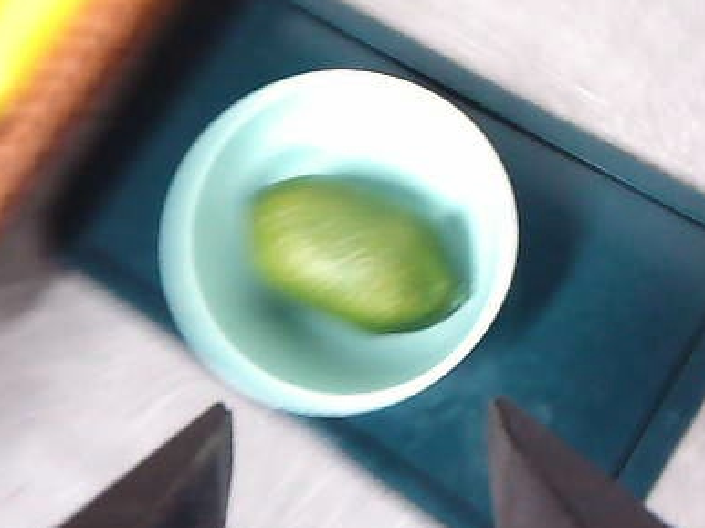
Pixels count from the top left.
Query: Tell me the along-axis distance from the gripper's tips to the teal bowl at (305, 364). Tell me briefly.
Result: Close to 158 mm.
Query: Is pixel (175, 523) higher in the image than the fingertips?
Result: No.
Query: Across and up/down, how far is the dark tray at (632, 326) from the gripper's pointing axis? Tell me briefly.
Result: It's 104 mm to the right and 75 mm down.
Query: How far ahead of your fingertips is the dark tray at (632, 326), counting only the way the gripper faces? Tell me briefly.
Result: The dark tray at (632, 326) is 174 mm ahead.
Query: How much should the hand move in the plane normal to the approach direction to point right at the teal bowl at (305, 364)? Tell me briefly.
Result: Go 19 mm to the left and 81 mm down.
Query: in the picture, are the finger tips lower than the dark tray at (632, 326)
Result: Yes.
